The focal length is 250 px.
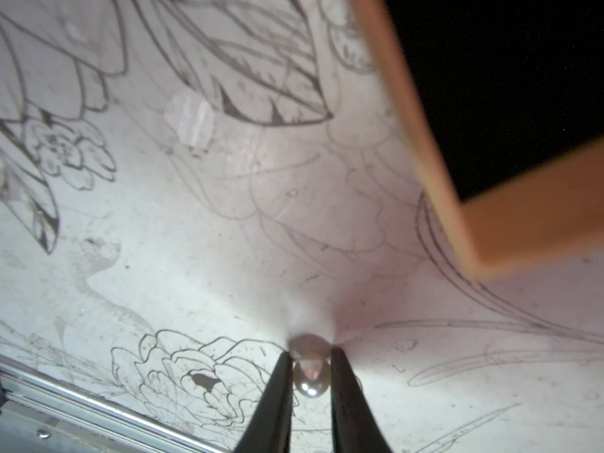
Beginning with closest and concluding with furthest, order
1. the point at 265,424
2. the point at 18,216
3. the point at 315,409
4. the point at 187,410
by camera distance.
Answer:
the point at 265,424 → the point at 18,216 → the point at 315,409 → the point at 187,410

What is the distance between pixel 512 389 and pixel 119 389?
189mm

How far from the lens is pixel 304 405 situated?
4.77 inches

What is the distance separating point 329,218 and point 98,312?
10.6 cm

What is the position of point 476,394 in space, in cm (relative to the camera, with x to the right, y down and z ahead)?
(6.6, 5.8, 9.4)

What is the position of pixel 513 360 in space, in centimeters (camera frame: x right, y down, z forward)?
(6.9, 4.1, 8.1)

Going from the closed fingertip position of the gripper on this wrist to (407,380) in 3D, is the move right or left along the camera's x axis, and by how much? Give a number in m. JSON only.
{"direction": "right", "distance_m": 0.036}

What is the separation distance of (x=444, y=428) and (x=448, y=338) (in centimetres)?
6.0

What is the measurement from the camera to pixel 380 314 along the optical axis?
0.08 m

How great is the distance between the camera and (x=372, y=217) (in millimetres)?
63

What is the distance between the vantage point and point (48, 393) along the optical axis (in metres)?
0.17

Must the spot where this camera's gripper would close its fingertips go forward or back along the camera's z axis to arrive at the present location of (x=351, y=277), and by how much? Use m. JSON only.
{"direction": "back", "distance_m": 0.022}

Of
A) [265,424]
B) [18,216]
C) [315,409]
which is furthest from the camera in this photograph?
[315,409]

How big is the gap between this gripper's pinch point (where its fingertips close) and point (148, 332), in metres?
0.07

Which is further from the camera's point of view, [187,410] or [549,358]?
[187,410]

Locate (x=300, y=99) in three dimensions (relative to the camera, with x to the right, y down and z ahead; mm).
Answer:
(0, -24, 52)

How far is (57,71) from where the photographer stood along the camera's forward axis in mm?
58

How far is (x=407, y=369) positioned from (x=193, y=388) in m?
0.10

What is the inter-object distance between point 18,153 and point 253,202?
6.7 centimetres

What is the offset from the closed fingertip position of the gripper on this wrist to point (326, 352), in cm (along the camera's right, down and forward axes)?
(0.5, -0.5, 0.0)

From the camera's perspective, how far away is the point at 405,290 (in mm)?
73

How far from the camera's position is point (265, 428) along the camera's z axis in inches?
2.50

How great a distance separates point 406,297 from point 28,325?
6.66 inches

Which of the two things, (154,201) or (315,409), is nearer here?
(154,201)

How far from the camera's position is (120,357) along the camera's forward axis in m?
0.13

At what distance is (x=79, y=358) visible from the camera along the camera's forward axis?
0.443ft

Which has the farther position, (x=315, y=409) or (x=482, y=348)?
(x=315, y=409)
